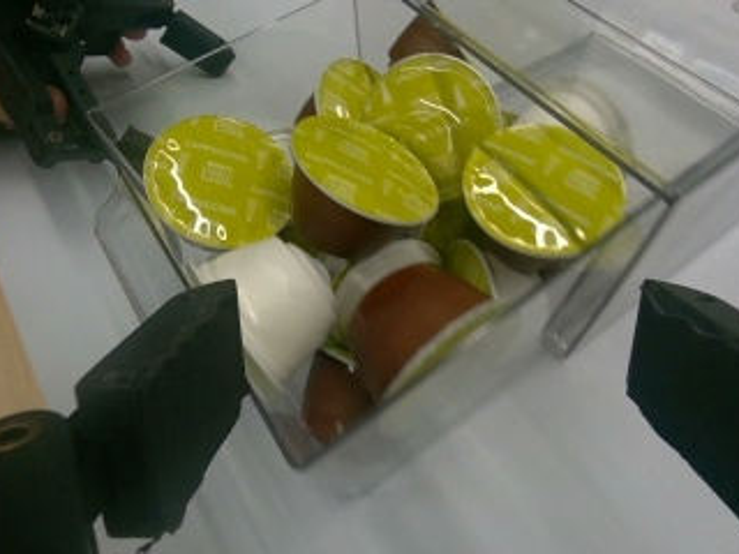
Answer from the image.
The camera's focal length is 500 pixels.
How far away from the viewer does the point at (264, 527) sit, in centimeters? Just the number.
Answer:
19.3
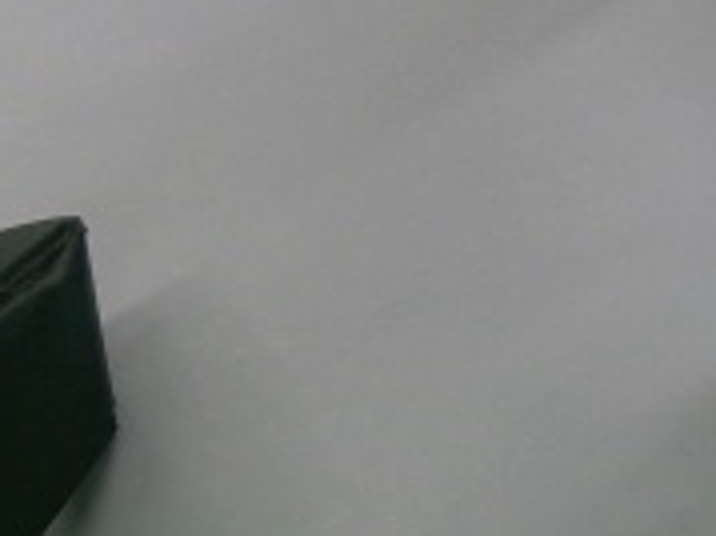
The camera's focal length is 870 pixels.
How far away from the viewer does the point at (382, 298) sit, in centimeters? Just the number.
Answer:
10.3
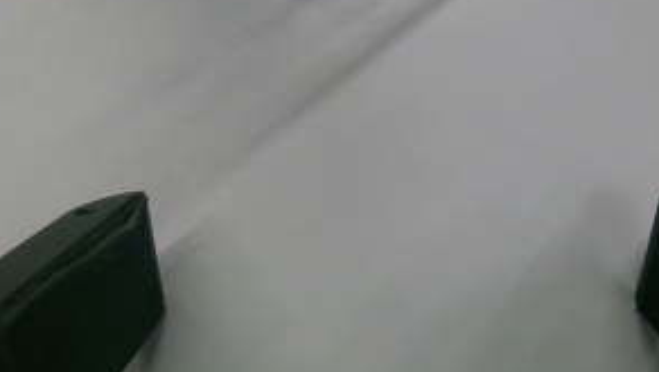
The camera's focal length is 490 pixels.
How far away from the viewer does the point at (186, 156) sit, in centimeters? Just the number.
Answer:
11.3
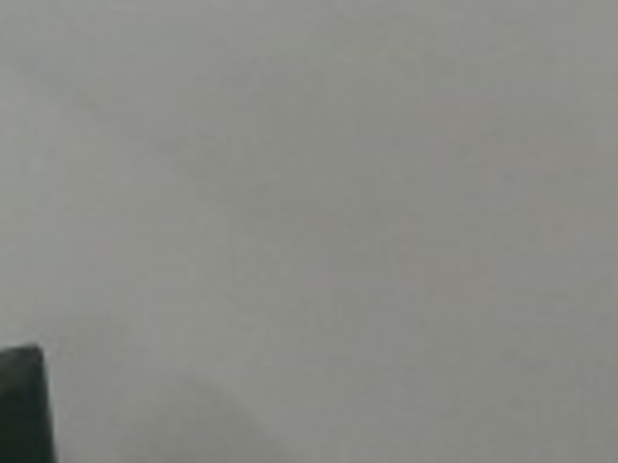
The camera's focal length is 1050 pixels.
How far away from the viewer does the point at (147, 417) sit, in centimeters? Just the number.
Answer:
10.7
